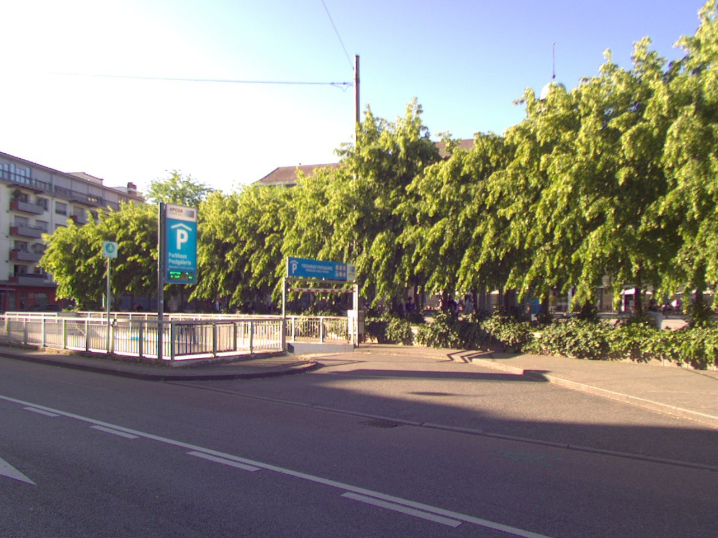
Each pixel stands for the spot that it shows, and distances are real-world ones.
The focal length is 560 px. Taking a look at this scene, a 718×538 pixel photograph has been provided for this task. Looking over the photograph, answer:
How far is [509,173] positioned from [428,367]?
6054mm

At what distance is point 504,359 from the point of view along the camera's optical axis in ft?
48.9

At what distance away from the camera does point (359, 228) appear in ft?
65.3

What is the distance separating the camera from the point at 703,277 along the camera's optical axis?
12907 millimetres

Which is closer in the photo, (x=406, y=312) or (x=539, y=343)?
(x=539, y=343)

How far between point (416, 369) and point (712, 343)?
20.6ft

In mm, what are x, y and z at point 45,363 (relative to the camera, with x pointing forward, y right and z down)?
(14557, -8661, 2526)

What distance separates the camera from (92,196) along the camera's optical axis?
7559 cm

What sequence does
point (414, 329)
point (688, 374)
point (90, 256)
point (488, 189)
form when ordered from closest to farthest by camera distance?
point (688, 374)
point (488, 189)
point (414, 329)
point (90, 256)

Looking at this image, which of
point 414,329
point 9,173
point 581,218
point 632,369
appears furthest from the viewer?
point 9,173

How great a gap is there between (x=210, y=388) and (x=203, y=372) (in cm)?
165

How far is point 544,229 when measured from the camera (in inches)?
597

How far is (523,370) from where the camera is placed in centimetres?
1276

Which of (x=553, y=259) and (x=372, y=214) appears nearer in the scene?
(x=553, y=259)

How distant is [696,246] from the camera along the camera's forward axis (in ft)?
42.0

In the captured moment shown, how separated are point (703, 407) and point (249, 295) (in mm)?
22096

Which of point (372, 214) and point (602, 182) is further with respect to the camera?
point (372, 214)

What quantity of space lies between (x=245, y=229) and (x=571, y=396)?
19751 millimetres

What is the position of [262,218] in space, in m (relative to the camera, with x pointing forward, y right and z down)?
(26.85, -4.69, -2.35)

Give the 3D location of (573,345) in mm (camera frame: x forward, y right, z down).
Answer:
(15050, 5528, 1962)

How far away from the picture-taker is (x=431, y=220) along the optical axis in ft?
61.0

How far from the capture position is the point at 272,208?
1055 inches

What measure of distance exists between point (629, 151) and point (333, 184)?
11932mm
